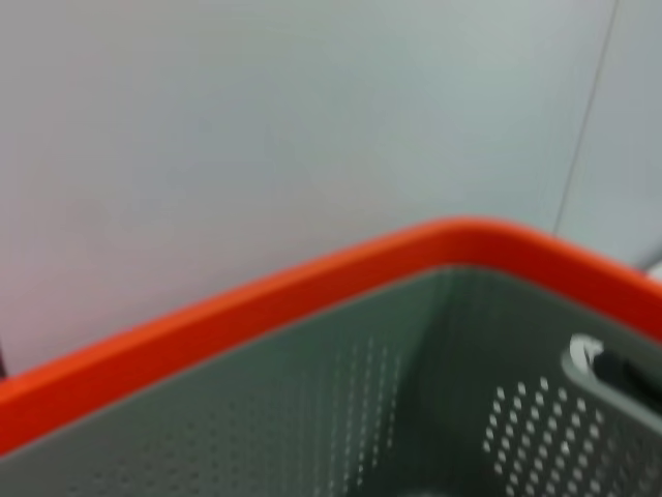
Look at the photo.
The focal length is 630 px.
deeper object, the spot at (x=120, y=186) vs the spot at (x=397, y=380) = spot at (x=397, y=380)
nearer the camera, the spot at (x=126, y=391) or the spot at (x=432, y=430) = spot at (x=126, y=391)
distance the spot at (x=120, y=186) to the spot at (x=229, y=256) (mm) = 65
camera proximity the spot at (x=18, y=188) vs the spot at (x=252, y=315) = spot at (x=18, y=188)
line length the spot at (x=397, y=380) to the spot at (x=252, y=315) (mm) = 120
